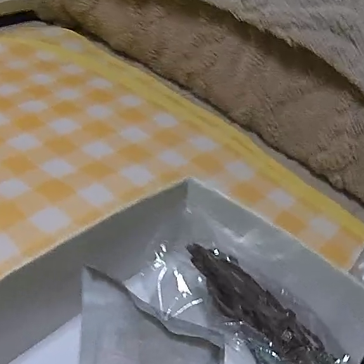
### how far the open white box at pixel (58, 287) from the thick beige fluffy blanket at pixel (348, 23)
Around 31.4cm.

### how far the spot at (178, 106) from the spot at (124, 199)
Around 15.5cm.

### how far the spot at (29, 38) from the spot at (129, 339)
Around 40.0cm.

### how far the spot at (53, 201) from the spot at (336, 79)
Around 25.4cm.

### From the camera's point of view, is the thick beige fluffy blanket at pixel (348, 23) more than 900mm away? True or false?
False.

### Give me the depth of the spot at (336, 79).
I'd estimate 38.6cm.

